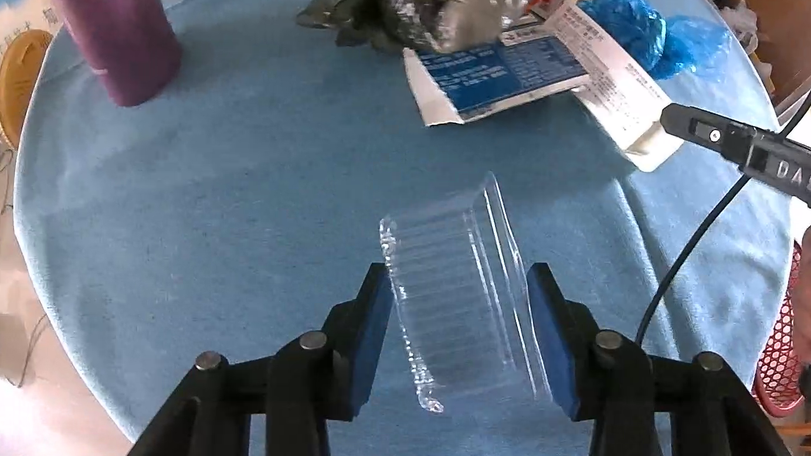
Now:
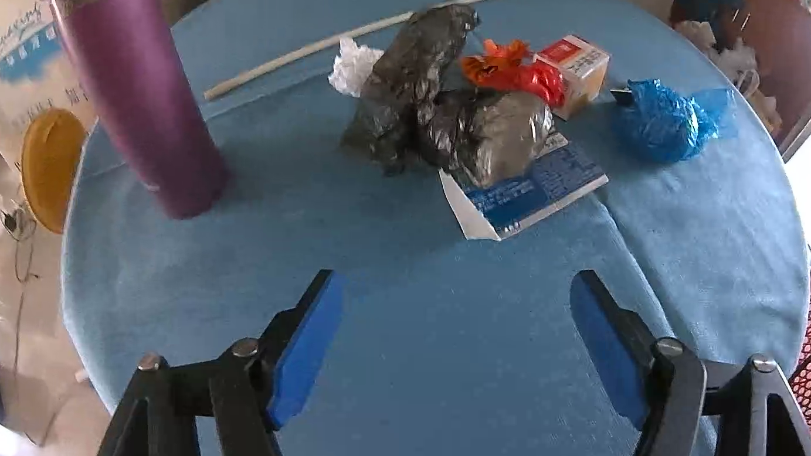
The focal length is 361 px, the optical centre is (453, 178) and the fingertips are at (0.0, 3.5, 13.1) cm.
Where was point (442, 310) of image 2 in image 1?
[391, 199]
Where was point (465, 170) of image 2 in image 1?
[426, 35]
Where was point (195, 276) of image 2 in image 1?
[136, 164]
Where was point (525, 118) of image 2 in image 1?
out of view
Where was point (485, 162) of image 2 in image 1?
[449, 22]
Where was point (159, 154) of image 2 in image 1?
[109, 34]
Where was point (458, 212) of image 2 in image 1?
[419, 92]
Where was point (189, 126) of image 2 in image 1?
[143, 4]
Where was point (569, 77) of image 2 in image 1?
out of view
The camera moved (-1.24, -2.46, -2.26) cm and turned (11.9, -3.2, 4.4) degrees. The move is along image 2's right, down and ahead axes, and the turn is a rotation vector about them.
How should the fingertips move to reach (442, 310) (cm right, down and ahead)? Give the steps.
Match in image 1: (391, 199)
Lens distortion: too large to triangulate
Estimated depth ~ 19.5 cm
Right of the camera ~ -0.6 cm
Down from the camera ~ 7.4 cm
Offset = (right, down, depth) - fingertips = (-0.6, 7.4, 19.5) - (0.0, 3.5, 13.1) = (-0.6, 3.9, 6.4) cm
Between the fingers? no
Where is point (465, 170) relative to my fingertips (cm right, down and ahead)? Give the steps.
Match in image 1: (426, 35)
Lens distortion: too large to triangulate
Estimated depth ~ 17.8 cm
Right of the camera = (x - centre x) * depth / focal length = (465 - 453) * 17.8 / 361 = 0.6 cm
Down from the camera = (y - centre y) * depth / focal length = (170 - 178) * 17.8 / 361 = -0.4 cm
Offset = (right, down, depth) - fingertips = (0.6, -0.4, 17.8) - (0.0, 3.5, 13.1) = (0.6, -3.9, 4.7) cm
Between the fingers? no
